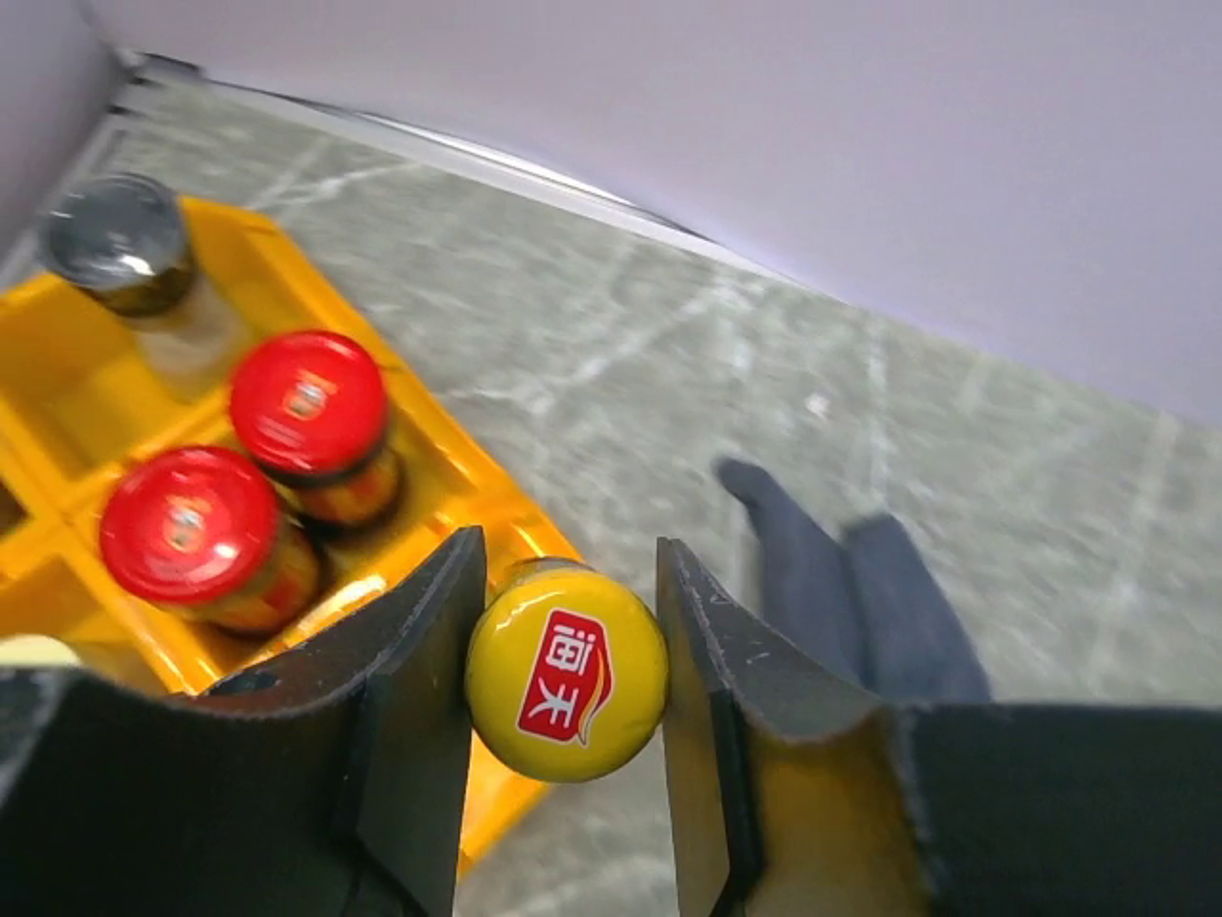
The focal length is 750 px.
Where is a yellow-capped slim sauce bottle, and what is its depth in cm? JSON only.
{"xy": [566, 660], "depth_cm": 11.5}
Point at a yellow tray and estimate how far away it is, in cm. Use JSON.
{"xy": [86, 411], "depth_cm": 43.1}
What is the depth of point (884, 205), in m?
0.48
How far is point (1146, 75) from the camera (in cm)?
35.9
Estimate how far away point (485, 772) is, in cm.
34.3
